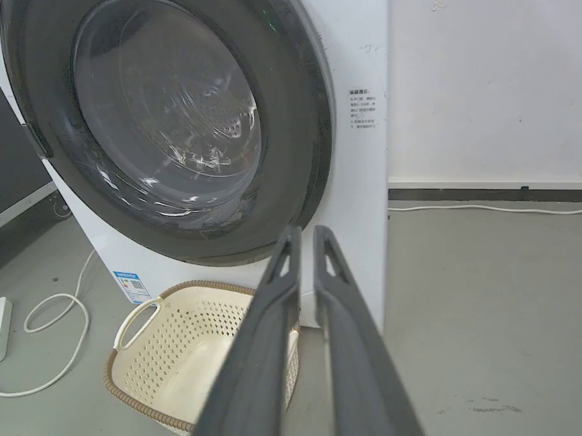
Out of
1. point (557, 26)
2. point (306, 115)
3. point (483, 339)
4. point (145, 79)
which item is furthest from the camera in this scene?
point (557, 26)

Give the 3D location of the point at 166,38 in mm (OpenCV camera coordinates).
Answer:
(-165, -238, 413)

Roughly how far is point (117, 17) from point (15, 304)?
36.77 inches

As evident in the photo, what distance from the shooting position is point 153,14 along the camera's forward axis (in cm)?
38.8

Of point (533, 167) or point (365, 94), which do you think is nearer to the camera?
point (365, 94)

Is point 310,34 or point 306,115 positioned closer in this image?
point 310,34

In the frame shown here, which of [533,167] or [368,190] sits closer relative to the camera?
[368,190]

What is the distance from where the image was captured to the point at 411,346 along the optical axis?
621 millimetres

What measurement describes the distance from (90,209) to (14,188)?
792 mm

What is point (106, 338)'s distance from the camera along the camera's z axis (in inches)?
29.70

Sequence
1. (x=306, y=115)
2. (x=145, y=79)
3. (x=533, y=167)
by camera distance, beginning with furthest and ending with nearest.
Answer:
(x=533, y=167) → (x=145, y=79) → (x=306, y=115)

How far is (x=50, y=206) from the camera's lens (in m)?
1.27

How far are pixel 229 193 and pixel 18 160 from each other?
3.395ft

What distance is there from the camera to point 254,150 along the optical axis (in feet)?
1.54

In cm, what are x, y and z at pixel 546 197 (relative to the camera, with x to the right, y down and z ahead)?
(74.0, -6.1, 87.5)

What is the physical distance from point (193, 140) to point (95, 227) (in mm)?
316

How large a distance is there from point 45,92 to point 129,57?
0.461 ft

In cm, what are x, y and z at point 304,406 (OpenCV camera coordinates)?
(2.4, 33.9, 56.2)

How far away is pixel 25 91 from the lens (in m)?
0.46

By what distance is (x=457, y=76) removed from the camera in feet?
2.56

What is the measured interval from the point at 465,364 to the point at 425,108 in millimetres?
639

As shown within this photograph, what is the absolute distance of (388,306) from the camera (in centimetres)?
70.5

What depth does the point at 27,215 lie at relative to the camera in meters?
1.36
